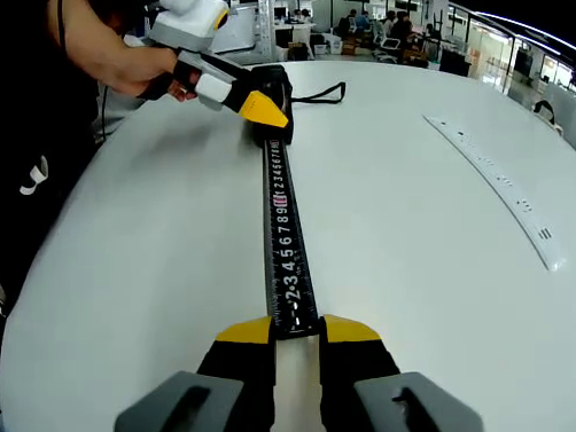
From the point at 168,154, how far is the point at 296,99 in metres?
0.221

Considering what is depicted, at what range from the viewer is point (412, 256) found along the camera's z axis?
158 mm

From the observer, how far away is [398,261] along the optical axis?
0.157m

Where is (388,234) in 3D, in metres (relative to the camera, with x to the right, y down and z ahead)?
(0.076, 0.015, 0.174)

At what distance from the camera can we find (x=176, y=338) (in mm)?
128

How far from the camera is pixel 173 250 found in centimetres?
17.5

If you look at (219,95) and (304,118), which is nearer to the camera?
(219,95)

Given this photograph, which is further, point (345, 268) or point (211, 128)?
point (211, 128)

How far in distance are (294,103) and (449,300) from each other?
13.62 inches

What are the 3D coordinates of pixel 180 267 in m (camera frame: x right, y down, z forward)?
(-0.080, 0.039, 0.165)

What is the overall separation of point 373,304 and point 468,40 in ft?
19.802

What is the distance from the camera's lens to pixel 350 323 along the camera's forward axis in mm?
95

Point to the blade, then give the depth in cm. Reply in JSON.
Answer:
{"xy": [279, 229], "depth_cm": 17.0}

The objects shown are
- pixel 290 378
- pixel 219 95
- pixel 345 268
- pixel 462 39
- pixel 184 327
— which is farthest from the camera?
pixel 462 39

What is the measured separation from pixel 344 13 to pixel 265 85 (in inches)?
237.00

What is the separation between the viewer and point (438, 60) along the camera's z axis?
325.9 centimetres

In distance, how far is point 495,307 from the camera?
11.7 cm

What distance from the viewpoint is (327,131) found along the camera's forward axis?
28.8 centimetres
